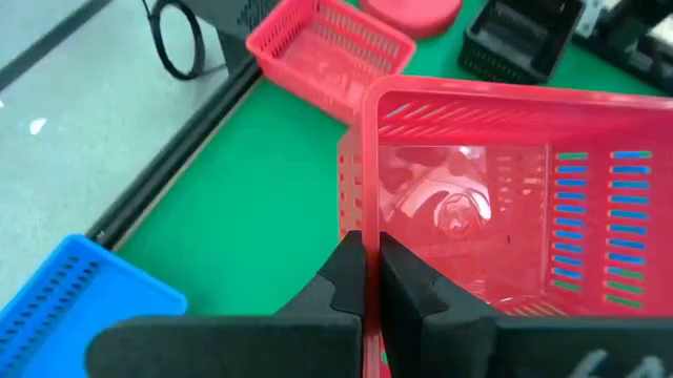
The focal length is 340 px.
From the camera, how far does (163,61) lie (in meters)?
1.100

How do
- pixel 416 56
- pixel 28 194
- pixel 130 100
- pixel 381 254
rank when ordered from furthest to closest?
1. pixel 130 100
2. pixel 28 194
3. pixel 416 56
4. pixel 381 254

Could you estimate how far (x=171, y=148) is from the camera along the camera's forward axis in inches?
13.44

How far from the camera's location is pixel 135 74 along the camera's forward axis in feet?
4.218

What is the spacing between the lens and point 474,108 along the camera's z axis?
12.8 cm

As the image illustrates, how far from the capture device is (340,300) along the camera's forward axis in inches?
2.51

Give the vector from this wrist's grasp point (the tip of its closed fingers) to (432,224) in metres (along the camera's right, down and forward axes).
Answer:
(0.039, -0.002, 0.070)

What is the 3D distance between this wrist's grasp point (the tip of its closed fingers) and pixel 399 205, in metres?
0.068

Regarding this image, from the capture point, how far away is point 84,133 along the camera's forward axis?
1195 mm

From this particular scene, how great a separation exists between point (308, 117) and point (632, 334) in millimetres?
376

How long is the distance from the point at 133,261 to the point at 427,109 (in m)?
0.313

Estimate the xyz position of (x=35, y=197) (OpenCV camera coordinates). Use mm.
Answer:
(-1002, 19, 1109)

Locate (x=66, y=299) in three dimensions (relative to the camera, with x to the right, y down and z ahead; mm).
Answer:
(-230, 91, 284)

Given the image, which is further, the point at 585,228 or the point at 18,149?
the point at 18,149

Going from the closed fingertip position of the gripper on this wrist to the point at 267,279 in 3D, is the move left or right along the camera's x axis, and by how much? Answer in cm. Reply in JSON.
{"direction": "left", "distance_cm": 8.0}

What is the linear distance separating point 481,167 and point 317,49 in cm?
29.5

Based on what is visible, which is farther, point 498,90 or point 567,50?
point 567,50

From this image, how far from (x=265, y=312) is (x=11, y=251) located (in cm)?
120.3

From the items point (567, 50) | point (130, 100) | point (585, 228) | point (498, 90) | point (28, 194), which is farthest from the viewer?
point (130, 100)

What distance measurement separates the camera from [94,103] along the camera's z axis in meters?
1.233

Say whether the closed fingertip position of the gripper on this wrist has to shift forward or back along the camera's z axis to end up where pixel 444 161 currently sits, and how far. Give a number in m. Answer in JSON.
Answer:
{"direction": "forward", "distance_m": 0.072}

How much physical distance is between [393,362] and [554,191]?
16.8cm

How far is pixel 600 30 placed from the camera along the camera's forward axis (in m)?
0.468

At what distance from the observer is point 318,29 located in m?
0.417

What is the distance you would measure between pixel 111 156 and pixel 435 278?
1385mm

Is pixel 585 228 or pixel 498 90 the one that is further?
pixel 585 228

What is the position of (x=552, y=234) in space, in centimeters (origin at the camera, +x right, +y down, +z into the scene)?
(12.5, 2.5, 19.8)
